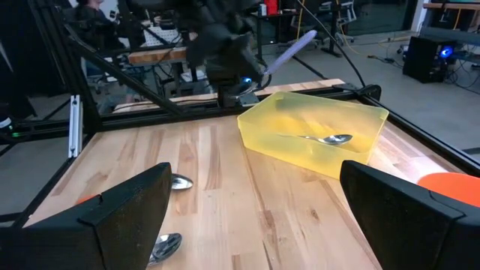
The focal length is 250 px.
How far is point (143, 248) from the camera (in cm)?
8.2
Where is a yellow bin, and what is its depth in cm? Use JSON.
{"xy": [290, 113], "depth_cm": 62.0}
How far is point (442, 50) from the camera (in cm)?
280.3
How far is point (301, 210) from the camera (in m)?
0.37
